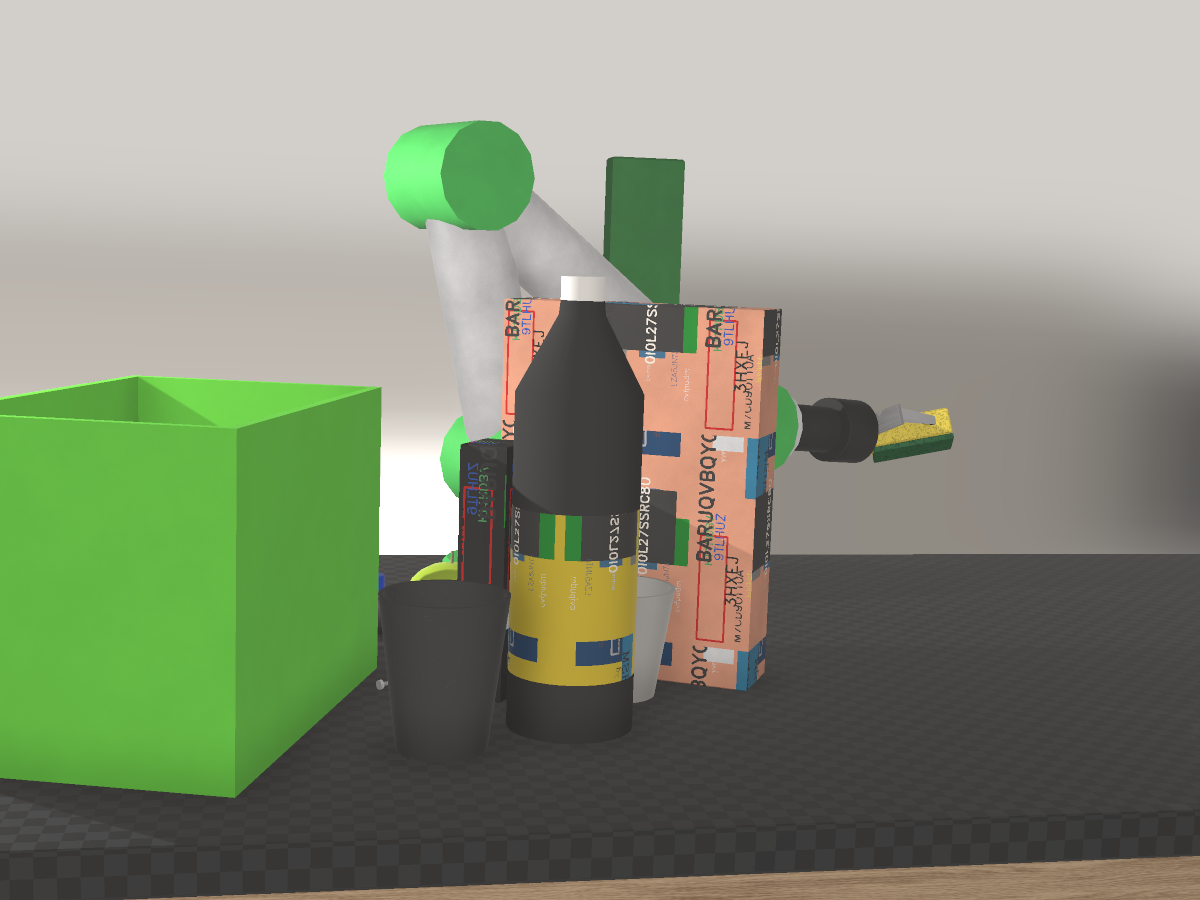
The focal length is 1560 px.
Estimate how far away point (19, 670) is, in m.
0.93
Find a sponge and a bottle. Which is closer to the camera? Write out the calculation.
Sponge: at (915, 438), depth ≈ 176.8 cm
Bottle: at (575, 529), depth ≈ 102.7 cm
Comparison: 102.7 < 176.8
Closer: bottle
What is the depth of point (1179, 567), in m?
1.75
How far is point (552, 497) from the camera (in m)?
1.03
